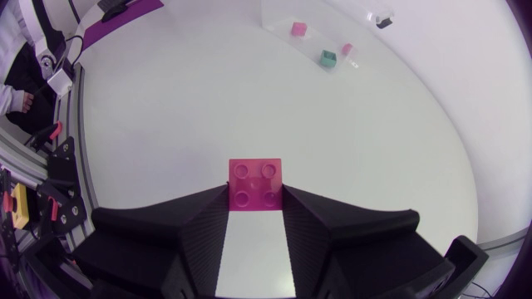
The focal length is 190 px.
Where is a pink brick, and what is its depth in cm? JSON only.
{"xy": [255, 182], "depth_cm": 10.7}
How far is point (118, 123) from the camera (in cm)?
28.0
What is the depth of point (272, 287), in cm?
19.7
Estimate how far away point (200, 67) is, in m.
0.35
